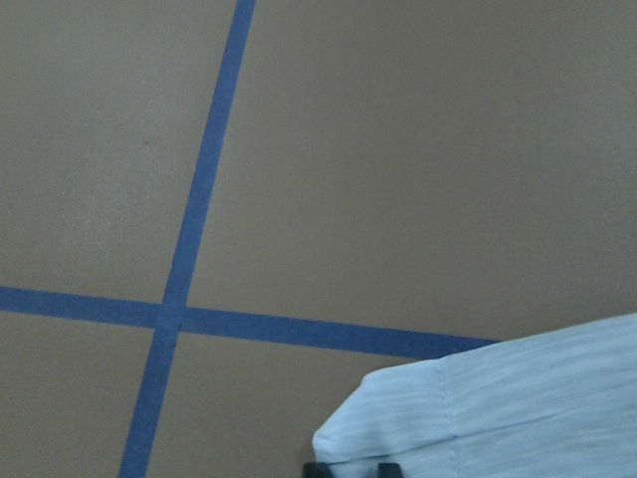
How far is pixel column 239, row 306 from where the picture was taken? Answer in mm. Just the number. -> 186
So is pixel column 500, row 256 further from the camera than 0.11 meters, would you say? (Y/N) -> Y
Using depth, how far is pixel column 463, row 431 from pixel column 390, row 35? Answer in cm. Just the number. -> 18.3
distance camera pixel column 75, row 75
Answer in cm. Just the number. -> 23.9
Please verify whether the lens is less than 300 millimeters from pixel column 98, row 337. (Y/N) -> Y
